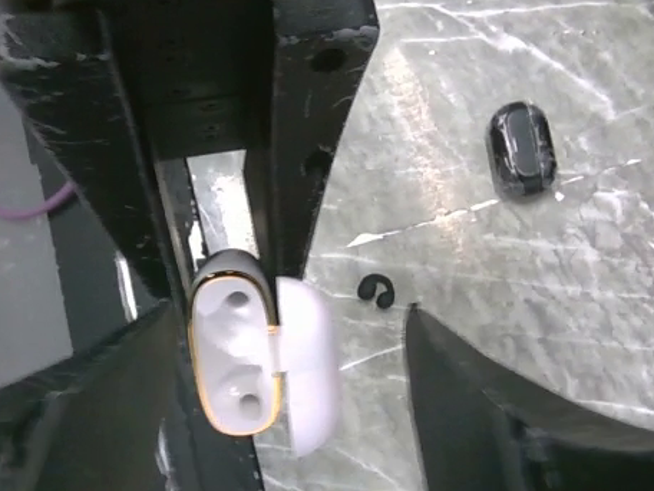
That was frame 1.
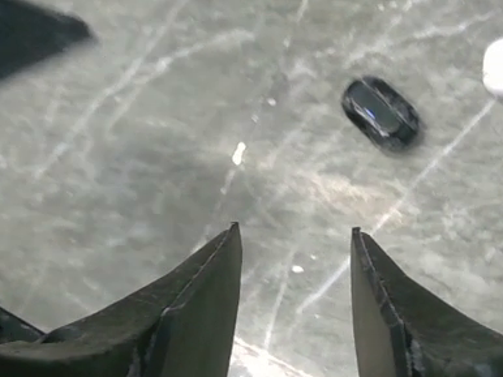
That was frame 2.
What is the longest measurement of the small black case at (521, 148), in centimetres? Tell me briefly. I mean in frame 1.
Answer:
6.6 cm.
